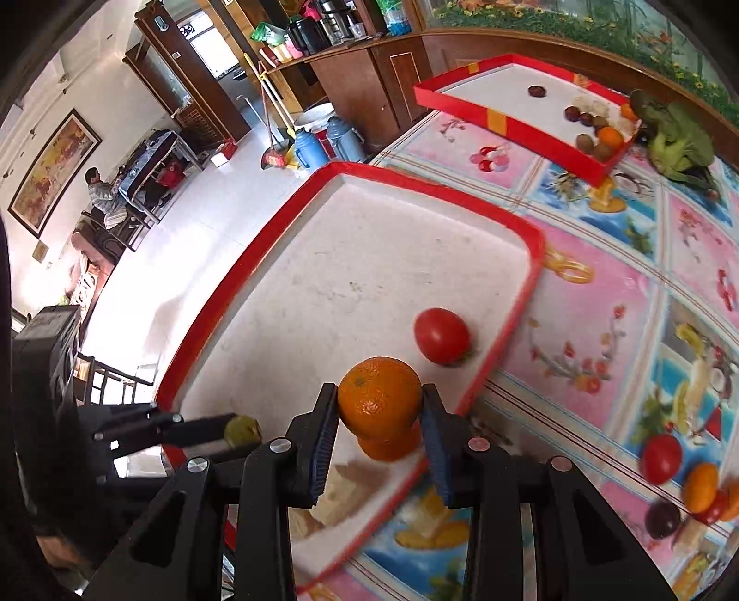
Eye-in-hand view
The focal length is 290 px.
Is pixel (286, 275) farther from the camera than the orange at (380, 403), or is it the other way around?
pixel (286, 275)
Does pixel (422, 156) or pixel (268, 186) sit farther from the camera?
pixel (268, 186)
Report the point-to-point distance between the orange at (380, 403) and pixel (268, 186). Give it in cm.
210.3cm
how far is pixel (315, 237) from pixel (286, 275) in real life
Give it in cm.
4.2cm
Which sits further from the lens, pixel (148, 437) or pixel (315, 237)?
pixel (315, 237)
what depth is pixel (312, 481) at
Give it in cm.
6.9cm
